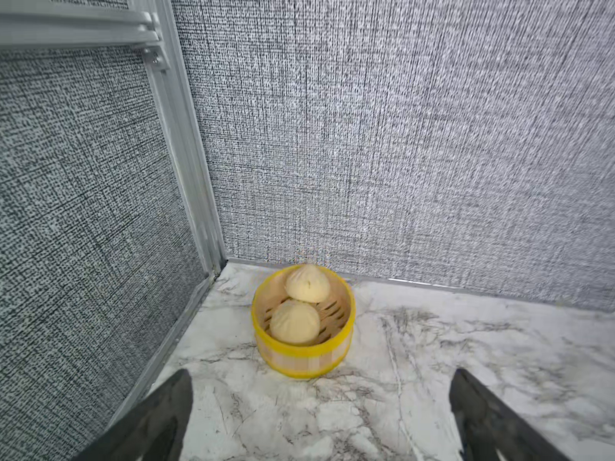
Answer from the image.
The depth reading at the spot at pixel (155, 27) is 0.353 m.
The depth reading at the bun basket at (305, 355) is 0.333 m.
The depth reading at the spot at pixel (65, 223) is 0.306 m.
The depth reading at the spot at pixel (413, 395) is 0.343 m.
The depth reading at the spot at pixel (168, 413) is 0.078 m.
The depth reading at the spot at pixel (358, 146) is 0.434 m.
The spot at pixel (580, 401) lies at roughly 0.335 m from the camera.
